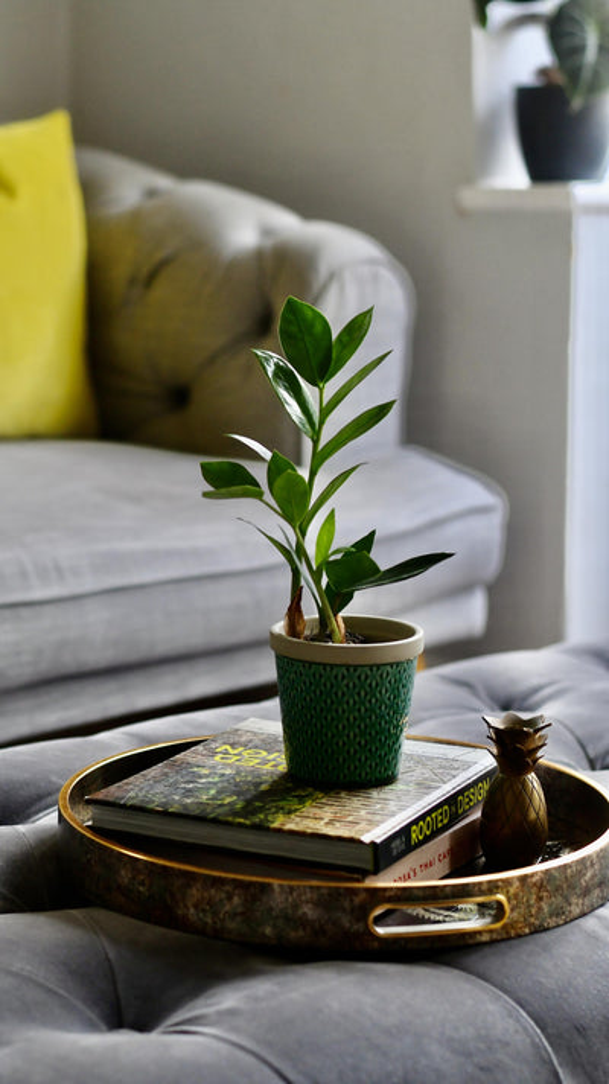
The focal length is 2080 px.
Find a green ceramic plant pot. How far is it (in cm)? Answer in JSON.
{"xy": [346, 701], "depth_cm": 152.5}
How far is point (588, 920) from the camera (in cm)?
147.6
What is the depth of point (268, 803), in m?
1.50
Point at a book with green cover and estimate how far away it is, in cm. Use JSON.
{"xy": [294, 810], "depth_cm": 147.9}
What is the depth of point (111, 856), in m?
1.46
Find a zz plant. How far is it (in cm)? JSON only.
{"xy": [305, 483], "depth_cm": 152.5}
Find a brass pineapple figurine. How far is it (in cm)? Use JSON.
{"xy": [515, 793], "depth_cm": 151.5}
